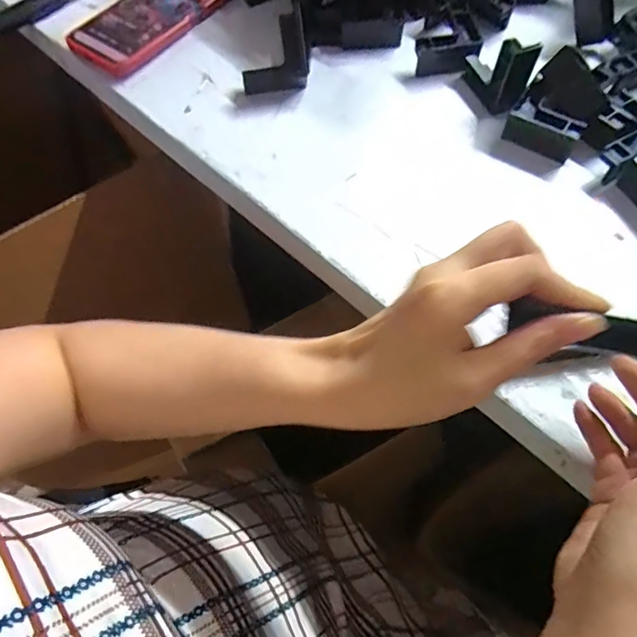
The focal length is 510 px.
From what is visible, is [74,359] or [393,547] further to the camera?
[393,547]

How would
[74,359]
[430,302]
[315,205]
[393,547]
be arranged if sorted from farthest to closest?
[393,547] > [315,205] > [74,359] > [430,302]

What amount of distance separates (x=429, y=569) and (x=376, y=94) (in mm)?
558

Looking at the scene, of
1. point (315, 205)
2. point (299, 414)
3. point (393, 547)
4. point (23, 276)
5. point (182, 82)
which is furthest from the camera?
point (393, 547)

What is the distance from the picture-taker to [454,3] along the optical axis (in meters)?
0.483

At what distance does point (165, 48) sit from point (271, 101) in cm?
12.8

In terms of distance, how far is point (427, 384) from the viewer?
0.801 ft

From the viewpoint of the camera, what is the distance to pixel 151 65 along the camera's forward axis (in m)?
0.485

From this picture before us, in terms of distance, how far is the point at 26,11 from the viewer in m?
0.528

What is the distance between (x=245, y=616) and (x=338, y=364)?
0.207m

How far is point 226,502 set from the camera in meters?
0.468

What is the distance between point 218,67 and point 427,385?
380mm

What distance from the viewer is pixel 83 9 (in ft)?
1.735

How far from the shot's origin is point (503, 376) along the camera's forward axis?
0.777ft

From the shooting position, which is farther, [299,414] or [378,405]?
[299,414]

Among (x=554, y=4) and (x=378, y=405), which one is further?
(x=554, y=4)

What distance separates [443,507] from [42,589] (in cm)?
57.2

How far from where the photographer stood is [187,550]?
1.204 ft

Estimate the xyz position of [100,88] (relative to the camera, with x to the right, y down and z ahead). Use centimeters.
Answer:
(-20.0, -20.8, 47.8)

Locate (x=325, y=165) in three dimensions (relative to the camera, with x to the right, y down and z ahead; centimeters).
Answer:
(0.5, -12.0, 41.4)

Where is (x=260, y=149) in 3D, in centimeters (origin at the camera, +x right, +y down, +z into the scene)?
(-4.8, -13.7, 42.7)

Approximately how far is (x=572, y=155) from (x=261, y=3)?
33.1 cm

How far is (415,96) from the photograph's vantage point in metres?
0.462
